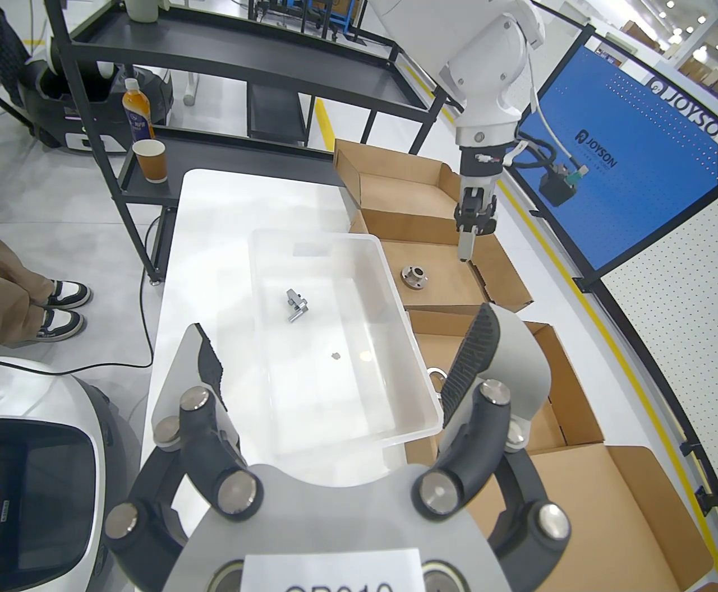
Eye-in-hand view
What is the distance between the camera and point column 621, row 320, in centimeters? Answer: 161.0cm.
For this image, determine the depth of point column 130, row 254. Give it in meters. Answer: 1.042m.
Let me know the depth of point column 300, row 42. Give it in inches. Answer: 30.5in.
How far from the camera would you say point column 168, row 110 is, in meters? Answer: 1.284m.
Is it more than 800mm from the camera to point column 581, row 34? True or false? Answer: True.
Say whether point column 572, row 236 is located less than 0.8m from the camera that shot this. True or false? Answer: False.
